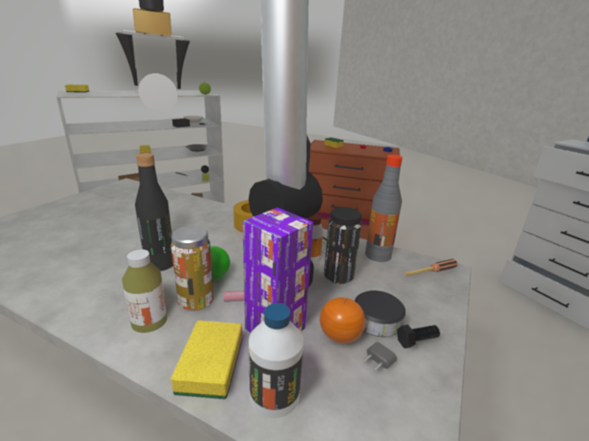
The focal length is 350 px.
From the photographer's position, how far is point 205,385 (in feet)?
1.426

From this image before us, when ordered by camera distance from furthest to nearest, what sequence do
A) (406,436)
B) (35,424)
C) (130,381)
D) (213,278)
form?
(35,424) → (213,278) → (130,381) → (406,436)

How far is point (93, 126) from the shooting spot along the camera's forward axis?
187.9 cm

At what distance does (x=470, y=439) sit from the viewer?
1096 millimetres

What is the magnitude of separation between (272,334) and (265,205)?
25.3cm

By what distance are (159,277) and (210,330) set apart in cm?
11.4

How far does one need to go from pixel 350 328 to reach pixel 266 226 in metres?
0.198

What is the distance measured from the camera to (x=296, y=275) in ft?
1.625

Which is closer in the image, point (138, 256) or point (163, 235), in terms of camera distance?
point (138, 256)

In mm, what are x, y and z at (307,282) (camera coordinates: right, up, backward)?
(20, -94, -525)

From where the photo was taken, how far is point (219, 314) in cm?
58.8

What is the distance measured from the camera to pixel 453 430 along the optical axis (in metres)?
0.421

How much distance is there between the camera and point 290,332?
0.397m

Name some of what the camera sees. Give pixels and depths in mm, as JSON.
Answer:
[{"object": "screwdriver", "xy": [436, 267], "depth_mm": 729}, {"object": "bolt", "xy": [416, 334], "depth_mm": 535}, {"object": "bottle", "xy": [275, 363], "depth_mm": 385}]

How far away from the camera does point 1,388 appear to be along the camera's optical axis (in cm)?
118.4

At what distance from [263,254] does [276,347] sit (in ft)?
0.421

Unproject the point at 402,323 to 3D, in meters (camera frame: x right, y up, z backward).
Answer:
(0.175, -0.168, -0.561)

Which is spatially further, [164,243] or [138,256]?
[164,243]
